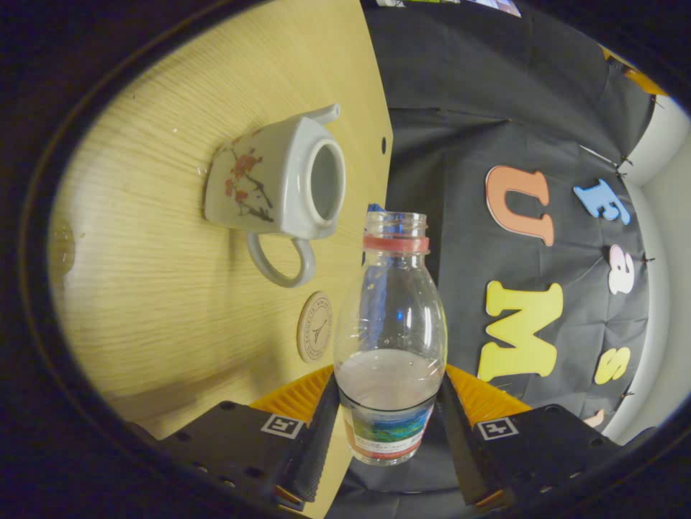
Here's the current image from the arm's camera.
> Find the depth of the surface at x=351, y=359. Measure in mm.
102mm
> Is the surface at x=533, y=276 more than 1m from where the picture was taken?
No
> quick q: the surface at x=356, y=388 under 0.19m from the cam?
Yes
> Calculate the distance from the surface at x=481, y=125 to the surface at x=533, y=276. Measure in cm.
73.4cm
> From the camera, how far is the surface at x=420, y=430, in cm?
10.2cm
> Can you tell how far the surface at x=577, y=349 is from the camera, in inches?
18.0in
